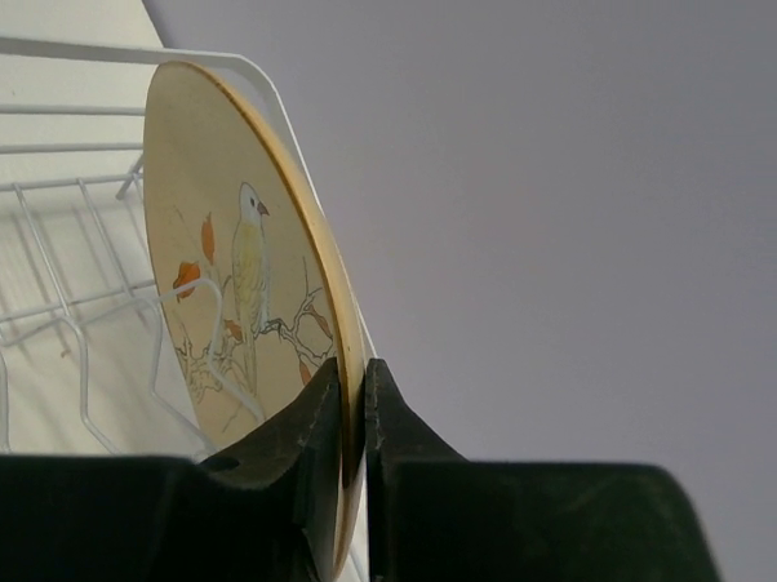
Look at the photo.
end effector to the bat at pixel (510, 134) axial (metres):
not visible
round beige plate position in the image:
(235, 260)
lateral correction for the rack at pixel (27, 149):
left
